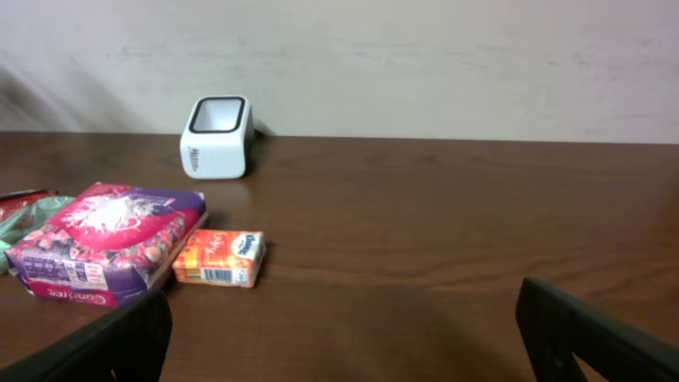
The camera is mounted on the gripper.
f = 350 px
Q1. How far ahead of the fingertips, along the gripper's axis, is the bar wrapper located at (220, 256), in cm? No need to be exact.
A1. 18

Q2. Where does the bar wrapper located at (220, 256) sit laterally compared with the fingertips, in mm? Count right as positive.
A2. -105

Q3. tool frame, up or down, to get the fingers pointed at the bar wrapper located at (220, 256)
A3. down

